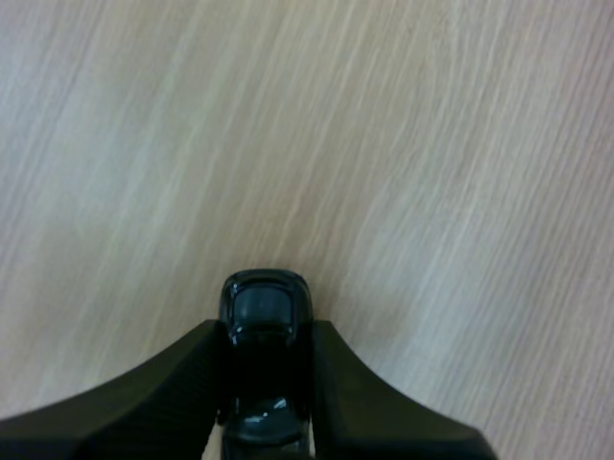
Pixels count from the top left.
Depth-wise, of pixel 361,125 and pixel 253,309, the nearer is pixel 253,309.
In camera coordinates, the car located at 266,309 has a depth of 10.5 cm.
The camera's distance to pixel 129,139 comes out to 12.3 cm.
